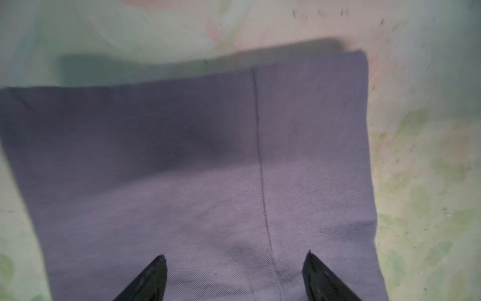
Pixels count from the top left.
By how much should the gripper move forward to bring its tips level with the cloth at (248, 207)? 6 cm
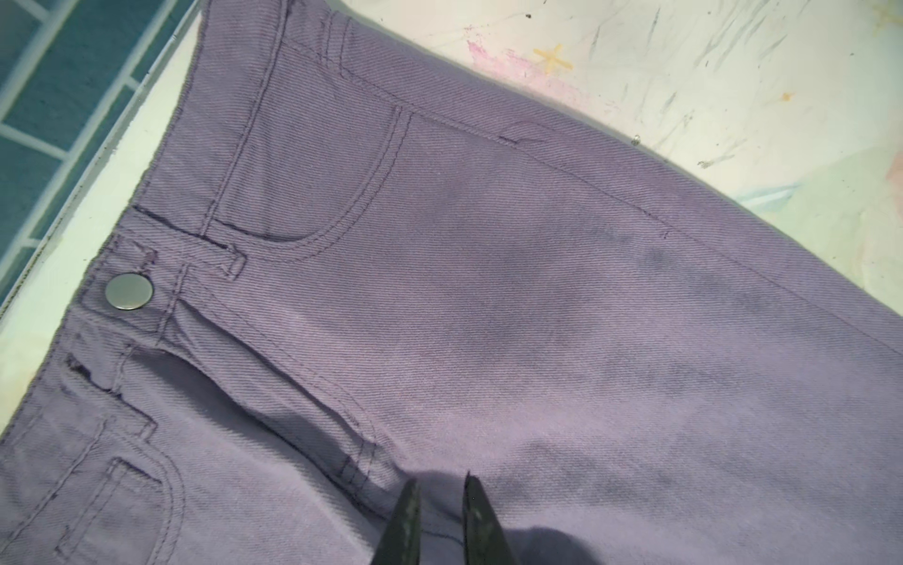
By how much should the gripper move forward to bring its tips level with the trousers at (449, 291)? 10 cm
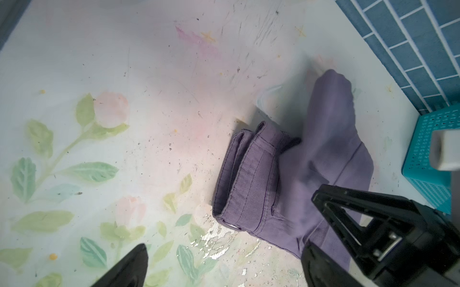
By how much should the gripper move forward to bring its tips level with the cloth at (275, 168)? 17 cm
